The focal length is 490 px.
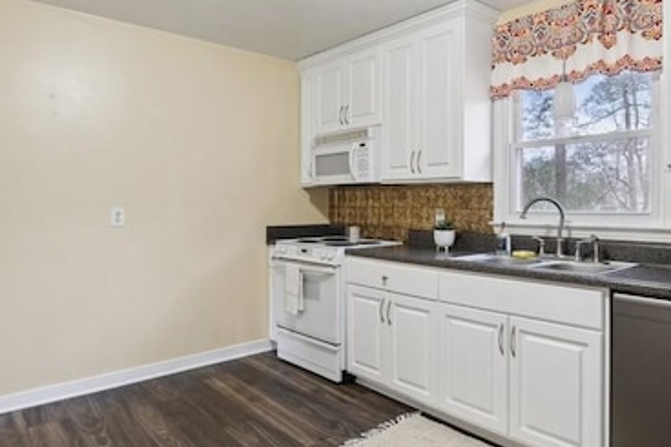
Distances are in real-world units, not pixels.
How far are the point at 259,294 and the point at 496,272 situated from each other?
2.15m

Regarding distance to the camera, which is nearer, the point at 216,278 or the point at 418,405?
the point at 418,405

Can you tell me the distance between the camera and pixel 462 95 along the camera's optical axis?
9.10ft

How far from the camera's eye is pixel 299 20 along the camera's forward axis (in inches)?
121

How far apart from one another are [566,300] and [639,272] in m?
0.37

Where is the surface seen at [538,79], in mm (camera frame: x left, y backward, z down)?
(-1160, -2655, -820)

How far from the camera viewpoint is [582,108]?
102 inches

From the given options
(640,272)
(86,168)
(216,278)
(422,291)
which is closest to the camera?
(640,272)

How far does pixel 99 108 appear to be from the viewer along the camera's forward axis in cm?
315

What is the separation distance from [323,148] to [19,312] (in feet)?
7.16

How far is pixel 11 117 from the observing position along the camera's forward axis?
2.87 meters

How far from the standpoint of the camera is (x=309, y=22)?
3112 millimetres

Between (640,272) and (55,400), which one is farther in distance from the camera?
(55,400)

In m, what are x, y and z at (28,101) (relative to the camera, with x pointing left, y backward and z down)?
(1.74, -2.91, -0.71)

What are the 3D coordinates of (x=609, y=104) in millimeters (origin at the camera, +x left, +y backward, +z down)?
(-1473, -2485, -637)

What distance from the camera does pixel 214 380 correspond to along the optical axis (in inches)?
131

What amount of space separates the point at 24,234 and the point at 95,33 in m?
1.28

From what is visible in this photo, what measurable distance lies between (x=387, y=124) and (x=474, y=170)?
0.70m

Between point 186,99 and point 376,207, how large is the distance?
1.61 metres

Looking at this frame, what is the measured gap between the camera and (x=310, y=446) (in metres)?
2.43

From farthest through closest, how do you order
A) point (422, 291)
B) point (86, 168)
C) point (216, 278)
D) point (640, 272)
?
point (216, 278), point (86, 168), point (422, 291), point (640, 272)

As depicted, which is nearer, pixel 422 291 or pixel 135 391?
pixel 422 291

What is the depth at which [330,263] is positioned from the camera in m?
3.22
